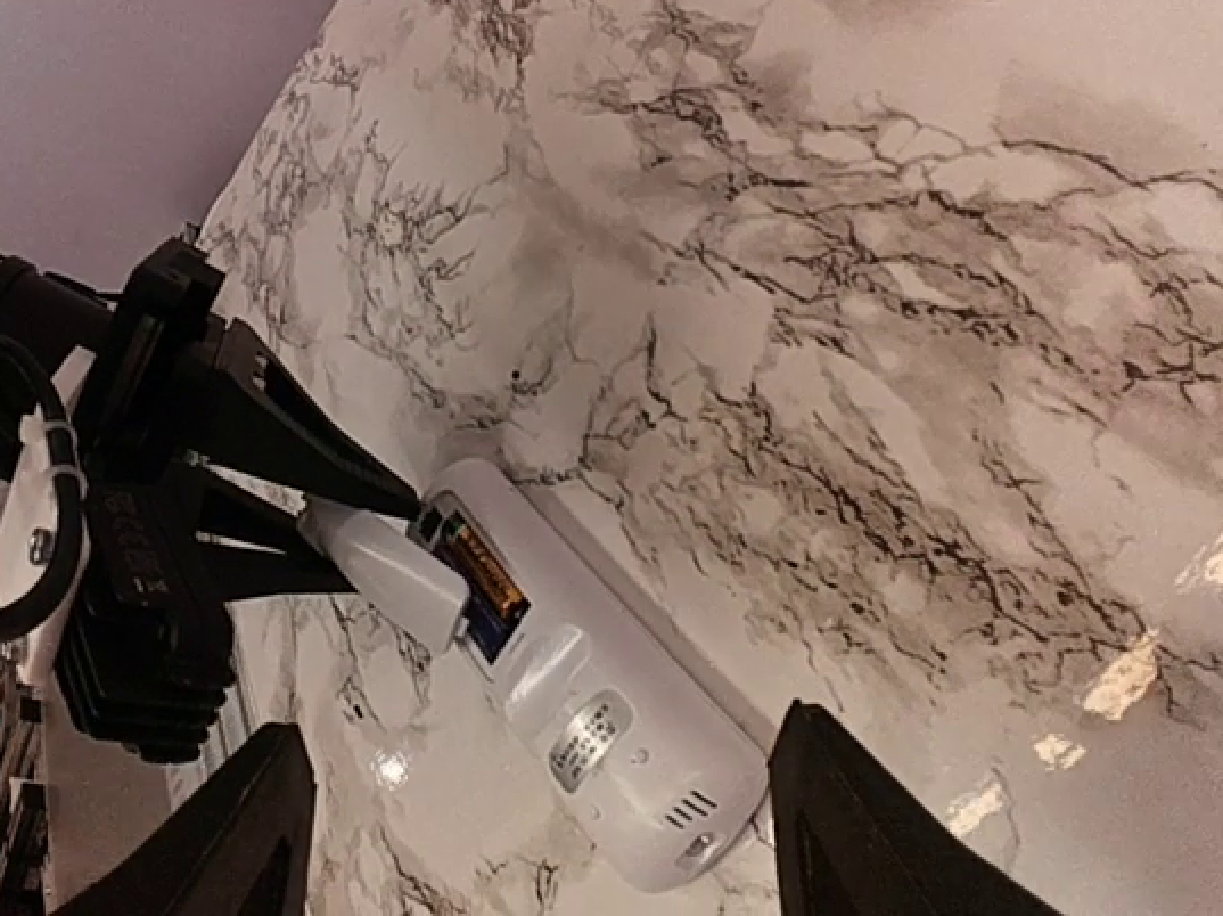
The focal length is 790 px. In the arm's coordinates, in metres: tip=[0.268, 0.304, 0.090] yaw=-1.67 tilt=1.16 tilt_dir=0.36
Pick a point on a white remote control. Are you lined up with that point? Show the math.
White remote control: pixel (659, 773)
Spot straight below the gripper: (820, 739)
Gap right in the image ≈ -0.029 m
Gap up in the image ≈ -0.005 m
Image right, in the arm's axes = (cos(yaw), sin(yaw)) = (cos(-1.67), sin(-1.67)) = (-0.099, -0.995)
Image up, in the arm's axes = (-sin(yaw), cos(yaw)) = (0.995, -0.099)
Move = gap right * image right + gap up * image up = -0.029 * (-0.099, -0.995) + (-0.005) * (0.995, -0.099) = (-0.002, 0.029) m
New position = tip + move = (0.268, 0.304) + (-0.002, 0.029) = (0.266, 0.333) m
Length of the move = sqrt((-0.002)^2 + 0.029^2) = 0.029 m
Lined up (within 0.02 m)? 0.029 >= 0.02, so no
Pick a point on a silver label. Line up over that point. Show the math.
Silver label: pixel (602, 721)
Spot straight below the gripper: (820, 739)
Gap right in the image ≈ -0.043 m
Gap up in the image ≈ 0.008 m
Image right, in the arm's axes = (cos(yaw), sin(yaw)) = (cos(-1.67), sin(-1.67)) = (-0.099, -0.995)
Image up, in the arm's axes = (-sin(yaw), cos(yaw)) = (0.995, -0.099)
Move = gap right * image right + gap up * image up = -0.043 * (-0.099, -0.995) + 0.008 * (0.995, -0.099) = (0.012, 0.042) m
New position = tip + move = (0.268, 0.304) + (0.012, 0.042) = (0.280, 0.346) m
Length of the move = sqrt(0.012^2 + 0.042^2) = 0.044 m
Lined up before the move (within 0.02 m)? 0.044 >= 0.02, so no
